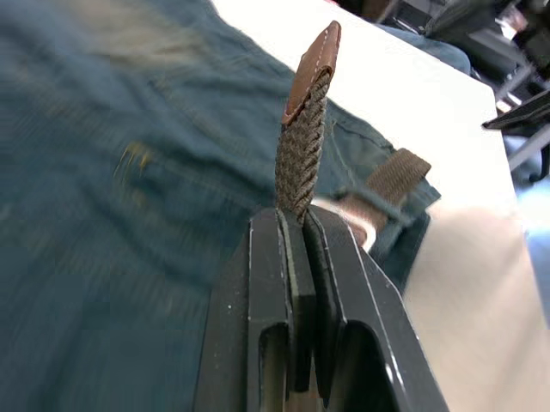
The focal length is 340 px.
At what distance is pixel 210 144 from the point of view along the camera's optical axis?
267mm

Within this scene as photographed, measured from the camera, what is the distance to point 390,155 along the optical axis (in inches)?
11.75

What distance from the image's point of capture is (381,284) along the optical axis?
2.48 inches

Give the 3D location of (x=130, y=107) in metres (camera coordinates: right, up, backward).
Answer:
(-0.110, 0.076, -0.259)

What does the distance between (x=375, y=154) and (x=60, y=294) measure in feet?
0.899

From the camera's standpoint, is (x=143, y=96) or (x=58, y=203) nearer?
(x=58, y=203)

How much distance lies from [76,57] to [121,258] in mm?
183

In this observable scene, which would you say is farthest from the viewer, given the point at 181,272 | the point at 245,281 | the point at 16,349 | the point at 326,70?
the point at 181,272

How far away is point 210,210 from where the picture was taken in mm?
225

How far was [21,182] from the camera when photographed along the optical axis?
0.647 ft

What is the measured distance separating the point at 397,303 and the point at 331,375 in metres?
0.018

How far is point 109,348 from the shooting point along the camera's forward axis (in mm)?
162

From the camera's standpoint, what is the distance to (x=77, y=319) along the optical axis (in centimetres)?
16.4

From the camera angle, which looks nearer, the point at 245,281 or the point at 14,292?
the point at 245,281

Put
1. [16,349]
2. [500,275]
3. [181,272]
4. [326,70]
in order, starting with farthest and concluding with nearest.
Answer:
[500,275] → [181,272] → [16,349] → [326,70]

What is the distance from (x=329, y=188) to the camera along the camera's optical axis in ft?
0.939

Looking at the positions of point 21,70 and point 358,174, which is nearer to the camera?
point 21,70

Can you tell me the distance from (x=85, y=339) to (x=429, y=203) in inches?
10.26

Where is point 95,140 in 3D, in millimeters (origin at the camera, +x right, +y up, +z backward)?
(-120, 45, -227)

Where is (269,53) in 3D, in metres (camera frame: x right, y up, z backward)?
(-0.005, 0.184, -0.407)

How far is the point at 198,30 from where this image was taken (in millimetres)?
376
